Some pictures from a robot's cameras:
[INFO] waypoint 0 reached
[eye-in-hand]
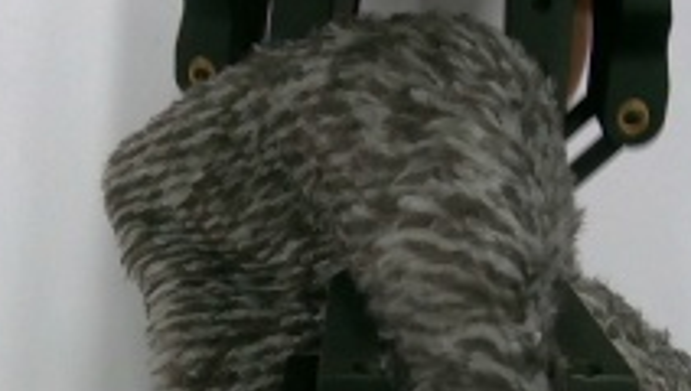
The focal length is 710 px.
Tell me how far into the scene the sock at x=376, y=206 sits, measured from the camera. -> 84 millimeters
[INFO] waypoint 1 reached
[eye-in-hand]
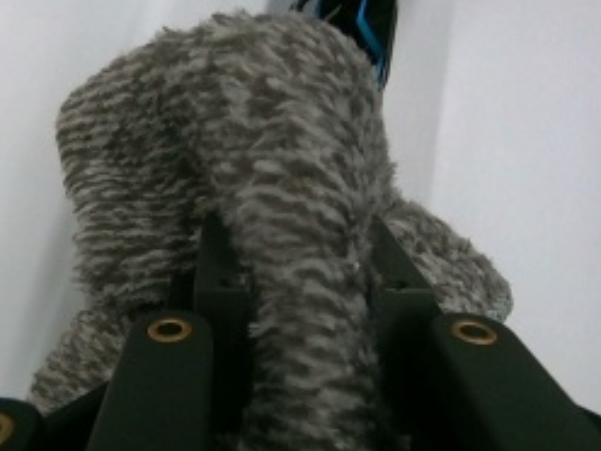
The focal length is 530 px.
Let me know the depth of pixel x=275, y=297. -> 71 millimeters
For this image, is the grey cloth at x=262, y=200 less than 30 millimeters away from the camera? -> No
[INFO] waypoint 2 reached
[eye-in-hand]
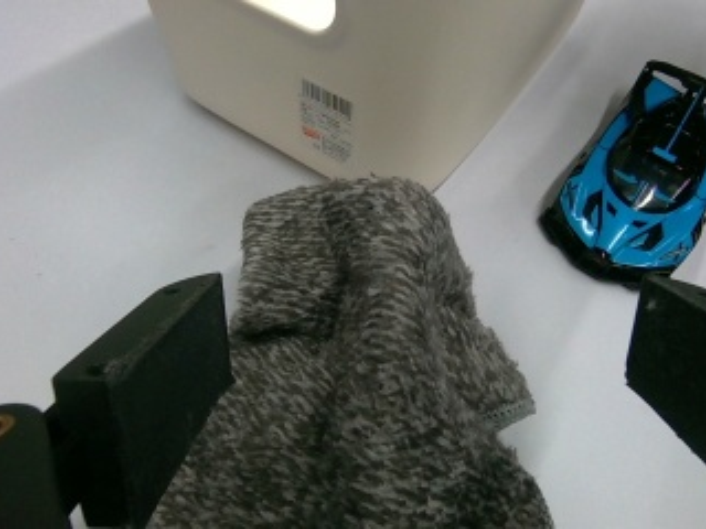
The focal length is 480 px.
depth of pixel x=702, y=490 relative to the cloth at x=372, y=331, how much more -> 57 millimeters
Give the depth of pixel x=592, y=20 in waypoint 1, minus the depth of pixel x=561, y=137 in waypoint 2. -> -40 millimeters
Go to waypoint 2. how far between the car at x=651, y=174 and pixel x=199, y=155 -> 233 millimeters
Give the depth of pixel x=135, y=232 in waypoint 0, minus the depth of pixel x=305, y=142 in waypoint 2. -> -128 millimeters
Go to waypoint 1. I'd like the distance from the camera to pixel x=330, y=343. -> 69 millimeters
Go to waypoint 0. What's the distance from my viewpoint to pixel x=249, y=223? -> 98 millimeters
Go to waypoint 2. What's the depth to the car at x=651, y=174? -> 230 millimeters
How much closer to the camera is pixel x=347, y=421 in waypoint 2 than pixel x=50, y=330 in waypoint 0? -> 74 millimeters
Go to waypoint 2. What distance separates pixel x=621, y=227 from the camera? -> 218 millimeters
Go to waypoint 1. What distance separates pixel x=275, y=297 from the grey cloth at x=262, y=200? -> 14 millimeters
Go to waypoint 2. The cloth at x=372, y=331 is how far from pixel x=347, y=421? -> 22 millimeters
